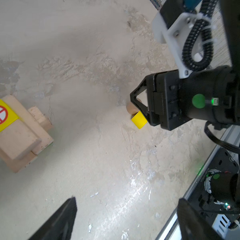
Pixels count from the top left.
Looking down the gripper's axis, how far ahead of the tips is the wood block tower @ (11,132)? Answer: Approximately 59 millimeters.
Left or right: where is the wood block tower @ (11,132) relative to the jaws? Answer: Left.
